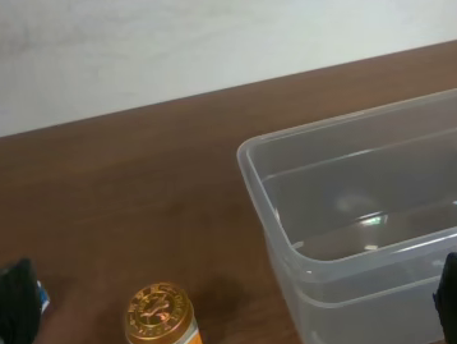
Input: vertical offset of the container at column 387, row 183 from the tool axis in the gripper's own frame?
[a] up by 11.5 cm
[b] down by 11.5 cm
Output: [b]
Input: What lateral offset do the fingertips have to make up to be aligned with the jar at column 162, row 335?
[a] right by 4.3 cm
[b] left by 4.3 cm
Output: [b]
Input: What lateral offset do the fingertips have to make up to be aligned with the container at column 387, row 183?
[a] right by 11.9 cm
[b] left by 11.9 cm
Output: [a]
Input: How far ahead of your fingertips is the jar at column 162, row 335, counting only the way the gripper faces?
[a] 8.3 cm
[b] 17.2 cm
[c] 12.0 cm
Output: [a]
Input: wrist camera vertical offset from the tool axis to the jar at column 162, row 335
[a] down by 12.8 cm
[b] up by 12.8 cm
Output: [a]
